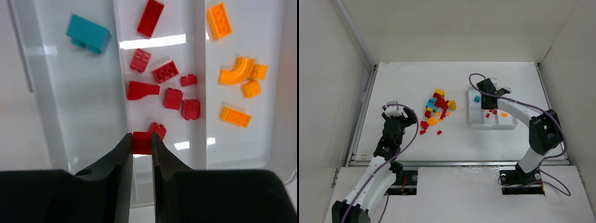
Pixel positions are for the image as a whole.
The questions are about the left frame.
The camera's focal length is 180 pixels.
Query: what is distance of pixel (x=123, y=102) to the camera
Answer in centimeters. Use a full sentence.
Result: Pixel (x=123, y=102) has a depth from the camera of 20.5 centimeters.
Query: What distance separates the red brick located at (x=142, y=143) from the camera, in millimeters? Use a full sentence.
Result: Seen from the camera, the red brick located at (x=142, y=143) lies at a depth of 138 millimeters.
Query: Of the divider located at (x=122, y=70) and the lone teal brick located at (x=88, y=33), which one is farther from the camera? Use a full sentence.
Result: Of the lone teal brick located at (x=88, y=33) and the divider located at (x=122, y=70), the one with the larger depth is the divider.
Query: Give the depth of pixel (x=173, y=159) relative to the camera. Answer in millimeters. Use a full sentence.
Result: Seen from the camera, pixel (x=173, y=159) lies at a depth of 89 millimeters.
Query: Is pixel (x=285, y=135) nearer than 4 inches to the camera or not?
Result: Nope.
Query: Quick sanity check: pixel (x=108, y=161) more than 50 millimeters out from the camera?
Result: Yep.
